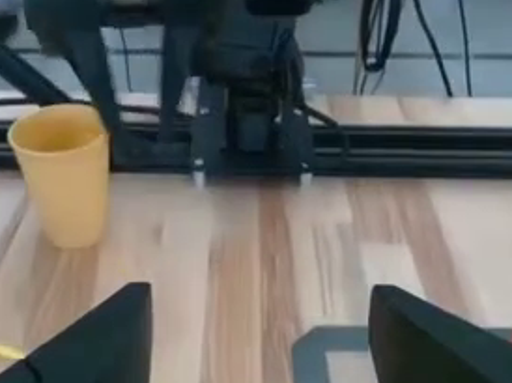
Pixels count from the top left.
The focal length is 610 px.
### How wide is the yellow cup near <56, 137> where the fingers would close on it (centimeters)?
Around 6.9 centimeters across.

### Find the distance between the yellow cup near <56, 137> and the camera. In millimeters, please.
Its depth is about 519 millimeters.

